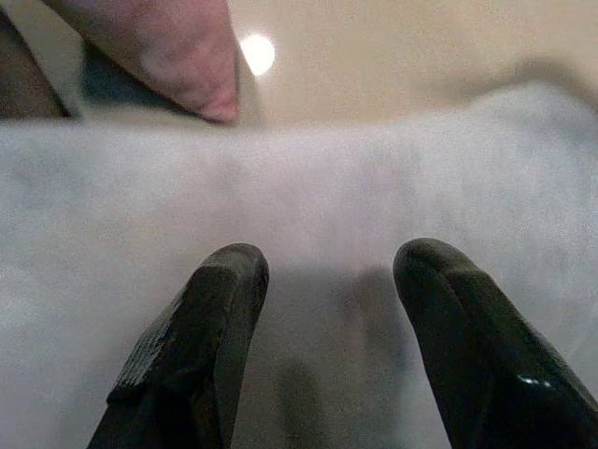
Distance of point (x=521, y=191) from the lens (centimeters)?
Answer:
Roughly 16.0 cm.
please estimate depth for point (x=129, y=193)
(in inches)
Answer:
Roughly 5.7 in.
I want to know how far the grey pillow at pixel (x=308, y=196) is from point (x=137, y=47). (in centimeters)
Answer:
Roughly 21.3 cm.
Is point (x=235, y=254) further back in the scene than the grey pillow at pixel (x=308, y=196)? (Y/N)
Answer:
N.
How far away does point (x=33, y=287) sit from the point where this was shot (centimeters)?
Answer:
Roughly 13.2 cm.
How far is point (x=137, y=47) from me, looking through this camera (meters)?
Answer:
Roughly 0.274 m.
